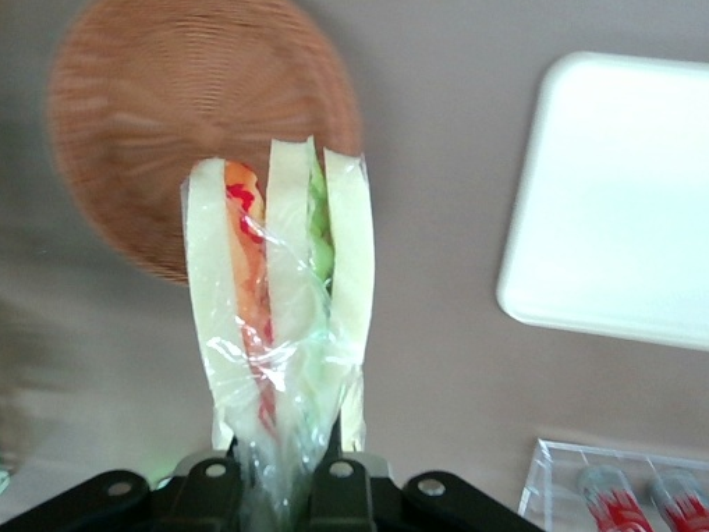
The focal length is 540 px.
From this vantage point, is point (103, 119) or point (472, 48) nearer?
point (472, 48)

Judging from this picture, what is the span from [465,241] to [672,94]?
0.734ft

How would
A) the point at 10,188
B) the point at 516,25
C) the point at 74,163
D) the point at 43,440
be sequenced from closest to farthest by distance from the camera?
1. the point at 516,25
2. the point at 74,163
3. the point at 10,188
4. the point at 43,440

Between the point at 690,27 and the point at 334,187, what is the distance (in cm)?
46.5

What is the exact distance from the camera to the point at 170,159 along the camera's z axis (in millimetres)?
545

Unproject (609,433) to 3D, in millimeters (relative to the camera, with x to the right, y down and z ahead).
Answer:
(291, 191, 630)

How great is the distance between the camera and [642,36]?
0.469 meters

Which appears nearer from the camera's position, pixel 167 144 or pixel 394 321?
pixel 167 144

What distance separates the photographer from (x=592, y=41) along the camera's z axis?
0.474m

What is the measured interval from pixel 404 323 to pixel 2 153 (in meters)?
0.478

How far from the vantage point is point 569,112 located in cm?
49.6

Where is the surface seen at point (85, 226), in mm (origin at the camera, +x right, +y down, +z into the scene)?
(-302, -45, 593)

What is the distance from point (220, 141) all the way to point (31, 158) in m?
0.220

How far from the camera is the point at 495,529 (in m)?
0.097

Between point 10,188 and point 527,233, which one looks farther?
point 10,188

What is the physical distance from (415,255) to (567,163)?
0.171 m

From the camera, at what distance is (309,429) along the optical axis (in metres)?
0.127

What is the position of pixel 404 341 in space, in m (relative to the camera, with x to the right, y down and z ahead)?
(0.056, 0.085, 0.611)

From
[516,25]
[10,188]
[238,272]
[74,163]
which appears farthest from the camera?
[10,188]

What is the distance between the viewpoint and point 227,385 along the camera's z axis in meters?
0.128

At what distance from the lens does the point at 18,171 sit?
57.5cm

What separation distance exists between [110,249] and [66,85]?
18.8 centimetres

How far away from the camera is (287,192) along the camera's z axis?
147mm
